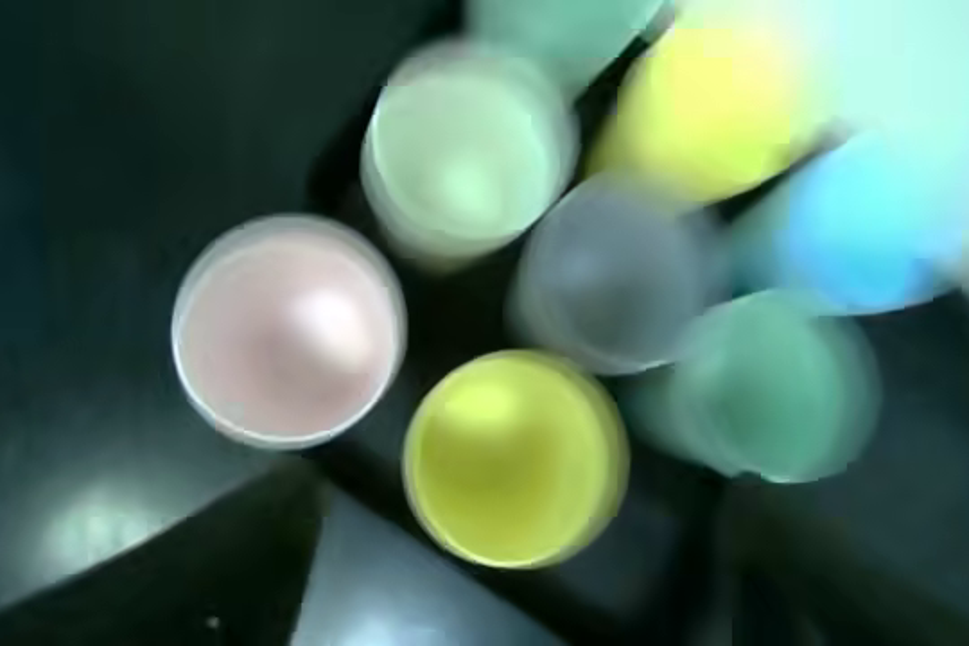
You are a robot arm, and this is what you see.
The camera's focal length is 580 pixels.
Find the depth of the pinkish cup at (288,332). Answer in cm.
21.1 cm

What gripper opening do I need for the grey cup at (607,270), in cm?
7.9 cm

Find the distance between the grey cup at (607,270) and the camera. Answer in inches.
9.5 in

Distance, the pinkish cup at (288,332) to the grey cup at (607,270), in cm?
12.9 cm

